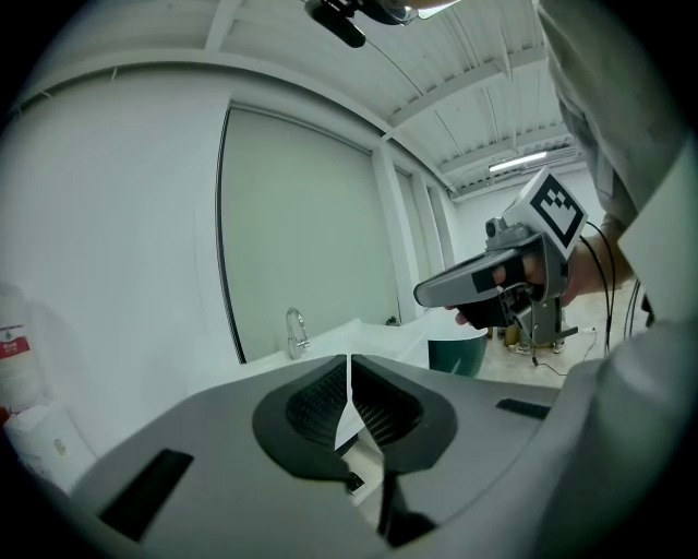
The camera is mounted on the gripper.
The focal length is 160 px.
Q1. Estimate the distance between the camera and the spot at pixel x=438, y=189.
[A] 5.48 meters [B] 2.94 meters
A1. B

Q2. From the camera, how far is the spot at pixel x=371, y=283?
[A] 2.40 meters [B] 3.91 meters [C] 6.36 meters [D] 1.48 meters
A2. D

Q3. Say the depth of the spot at pixel x=345, y=262.
[A] 1.29 meters [B] 0.72 meters
A3. A

Q4. In three-dimensional space, how far apart are the spot at pixel x=445, y=164 and the spot at pixel x=371, y=283?
[A] 1.40 meters [B] 2.03 meters [C] 2.96 meters
A4. C

Q5. Work out how far the spot at pixel x=453, y=185 is from the camera's viewpoint.
[A] 5.87 meters [B] 3.33 meters [C] 1.89 meters
A5. B

Q6. What's the camera's distance to the spot at pixel x=340, y=164?
[A] 0.75 meters [B] 1.40 meters
A6. B

Q7. 3.1 meters — is the spot at pixel x=396, y=311 closer than that to the camera?
[A] No [B] Yes
A7. B

